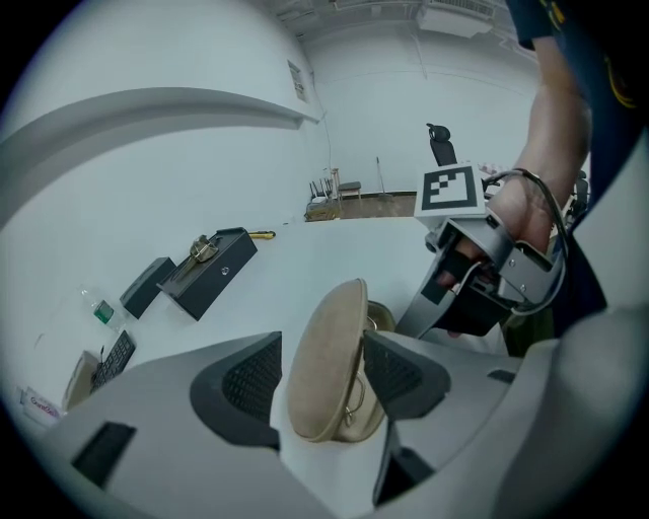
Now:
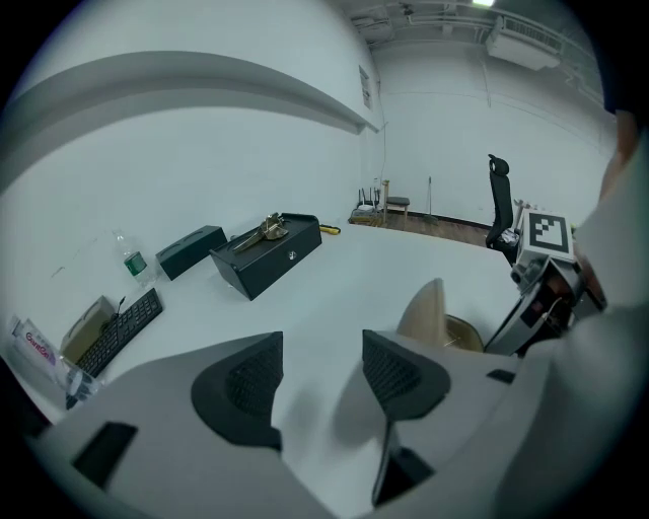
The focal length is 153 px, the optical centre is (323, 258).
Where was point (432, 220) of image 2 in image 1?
[387, 197]
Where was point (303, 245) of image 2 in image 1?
[236, 259]
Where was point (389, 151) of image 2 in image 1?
[333, 139]
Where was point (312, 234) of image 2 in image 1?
[243, 245]
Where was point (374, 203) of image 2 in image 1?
[326, 193]
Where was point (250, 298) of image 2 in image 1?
[197, 319]
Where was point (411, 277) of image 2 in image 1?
[335, 266]
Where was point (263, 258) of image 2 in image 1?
[196, 282]
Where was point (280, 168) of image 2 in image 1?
[218, 182]
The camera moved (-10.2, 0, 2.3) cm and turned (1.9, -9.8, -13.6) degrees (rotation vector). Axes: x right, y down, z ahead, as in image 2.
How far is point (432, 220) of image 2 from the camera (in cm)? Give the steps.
In image 1: (387, 197)
Lens distortion: too large to triangulate
Estimated depth: about 208.9 cm
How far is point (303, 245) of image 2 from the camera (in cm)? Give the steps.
In image 1: (236, 259)
Lens distortion: too large to triangulate
Estimated depth: about 36.0 cm
